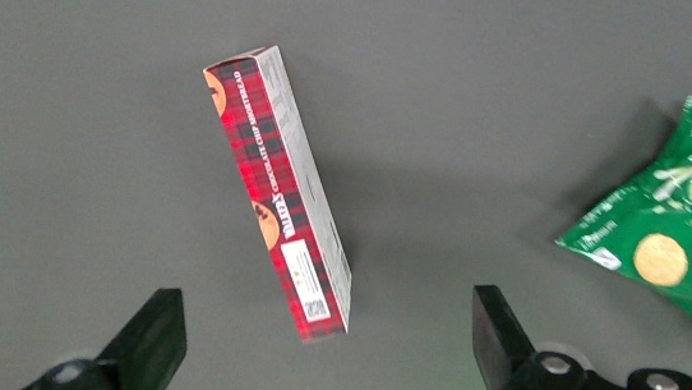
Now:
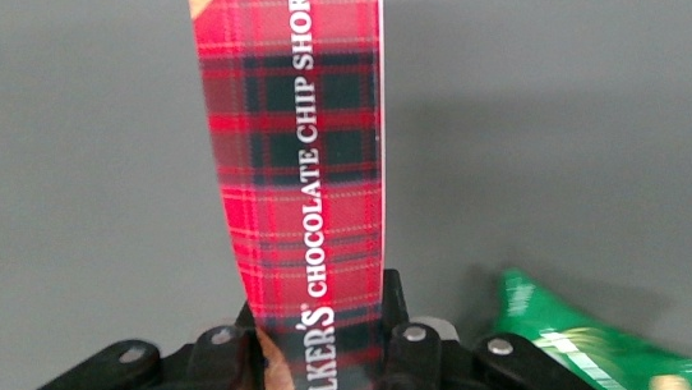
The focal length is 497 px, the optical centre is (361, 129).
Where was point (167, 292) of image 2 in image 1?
[337, 68]
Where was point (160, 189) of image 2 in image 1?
out of view
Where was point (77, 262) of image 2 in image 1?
[265, 21]
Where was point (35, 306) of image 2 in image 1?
[214, 58]
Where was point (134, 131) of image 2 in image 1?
out of view
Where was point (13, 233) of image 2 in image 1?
out of view
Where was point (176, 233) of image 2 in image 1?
[363, 9]
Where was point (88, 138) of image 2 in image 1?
out of view
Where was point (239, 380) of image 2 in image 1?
on the gripper
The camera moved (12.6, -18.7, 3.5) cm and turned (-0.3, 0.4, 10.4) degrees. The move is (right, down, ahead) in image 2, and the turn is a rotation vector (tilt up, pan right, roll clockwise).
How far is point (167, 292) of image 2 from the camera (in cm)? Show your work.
In image 1: (337, 68)
Lens distortion: small
Corrected for the turn = (337, 68) rotated by (0.3, -0.4, -10.4) degrees = (323, 71)
Parallax in y = 71 - 292 = -221 px
Pixels from centre = 71 - 129 = -58 px
Depth = (focal length * move down - pixels from centre * move ahead) / parallax = (497 * (-18.7) - (-58) * 3.5) / (-221) = (-9293.9 - (-203)) / (-221) = -9090.9 / (-221) = 41.1 cm
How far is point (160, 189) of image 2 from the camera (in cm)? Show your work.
In image 1: out of view, so can't triangulate
Estimated depth ~ 38.0 cm
